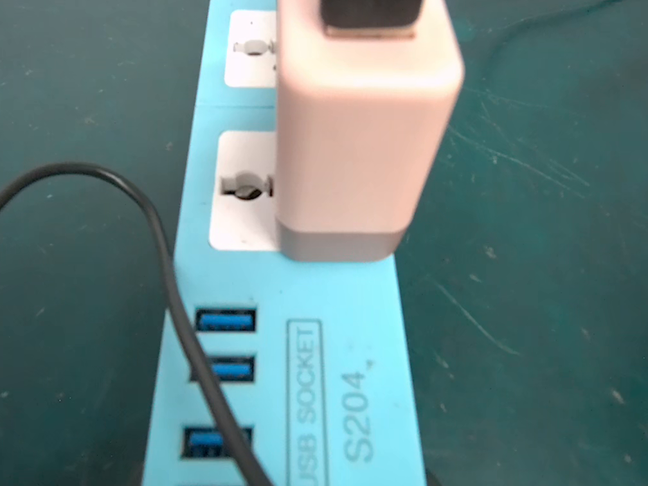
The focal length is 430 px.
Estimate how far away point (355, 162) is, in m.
0.069
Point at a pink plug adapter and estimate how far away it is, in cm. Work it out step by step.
Location: (366, 86)
Edge pixels: (277, 92), (457, 94)
Apparent size = √((457 − 277)² + (94 − 92)²) = 180 px
Physical size ≈ 2.5 cm
Distance = focal length × physical size / apparent size = 430 × 2.5 / 180 = 6.0 cm
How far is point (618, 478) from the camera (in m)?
0.098
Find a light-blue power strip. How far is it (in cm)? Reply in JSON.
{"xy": [306, 337], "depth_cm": 8.2}
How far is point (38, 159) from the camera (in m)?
0.139
